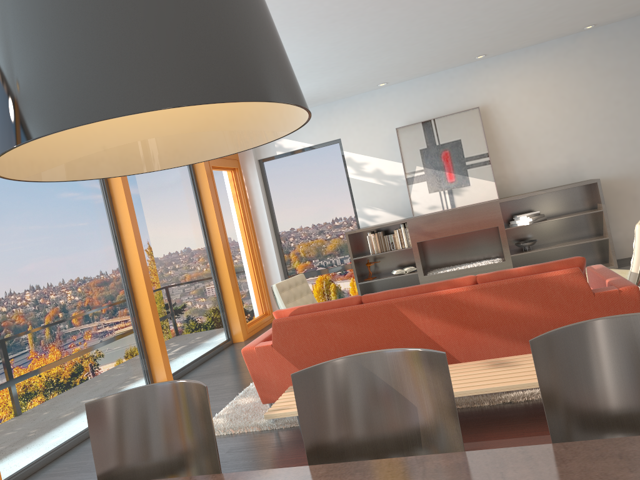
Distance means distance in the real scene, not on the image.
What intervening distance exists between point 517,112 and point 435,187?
5.08ft

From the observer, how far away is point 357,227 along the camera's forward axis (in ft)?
28.3

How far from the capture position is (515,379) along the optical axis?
2.95 metres

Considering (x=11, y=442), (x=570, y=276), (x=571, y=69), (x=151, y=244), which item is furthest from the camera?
(x=571, y=69)

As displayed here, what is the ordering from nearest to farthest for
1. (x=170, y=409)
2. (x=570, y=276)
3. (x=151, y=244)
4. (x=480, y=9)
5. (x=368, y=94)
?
1. (x=170, y=409)
2. (x=570, y=276)
3. (x=480, y=9)
4. (x=151, y=244)
5. (x=368, y=94)

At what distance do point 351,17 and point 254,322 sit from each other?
188 inches

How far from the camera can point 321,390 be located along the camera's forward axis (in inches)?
68.1

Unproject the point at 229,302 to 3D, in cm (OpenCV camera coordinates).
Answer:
(-126, 94, 768)

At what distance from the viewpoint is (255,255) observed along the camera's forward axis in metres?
8.74

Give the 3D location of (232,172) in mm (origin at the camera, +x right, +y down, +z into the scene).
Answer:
(-1366, -977, 8683)

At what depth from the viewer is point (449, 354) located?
142 inches

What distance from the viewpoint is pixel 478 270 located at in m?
7.49

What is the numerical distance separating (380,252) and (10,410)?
16.4 ft

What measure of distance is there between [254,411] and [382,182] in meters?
4.80

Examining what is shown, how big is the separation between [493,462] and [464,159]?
6.82m

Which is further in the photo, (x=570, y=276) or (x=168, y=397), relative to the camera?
(x=570, y=276)

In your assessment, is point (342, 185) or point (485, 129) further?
point (342, 185)

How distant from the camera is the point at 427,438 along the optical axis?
1.65 meters

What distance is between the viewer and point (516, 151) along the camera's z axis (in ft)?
25.9

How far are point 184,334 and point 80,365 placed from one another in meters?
1.77

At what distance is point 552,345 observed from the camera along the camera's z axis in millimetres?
1538

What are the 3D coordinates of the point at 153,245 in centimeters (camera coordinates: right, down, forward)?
(-192, 12, 639)
